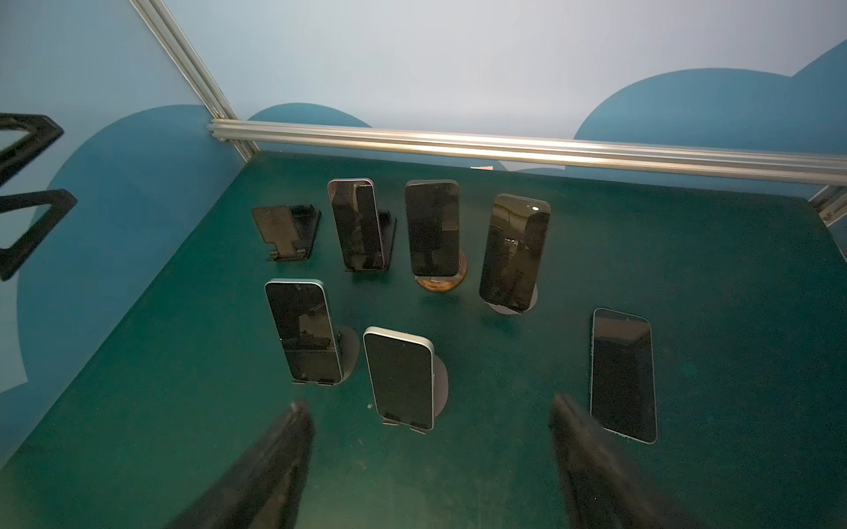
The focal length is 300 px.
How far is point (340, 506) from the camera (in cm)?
34.7
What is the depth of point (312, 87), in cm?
60.7
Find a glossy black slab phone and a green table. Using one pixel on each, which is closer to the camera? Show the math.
Glossy black slab phone: pixel (515, 249), depth ≈ 38.9 cm
Green table: pixel (733, 283), depth ≈ 43.5 cm
Comparison: 38.9 < 43.5
Closer to the camera: glossy black slab phone
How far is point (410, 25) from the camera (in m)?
0.476
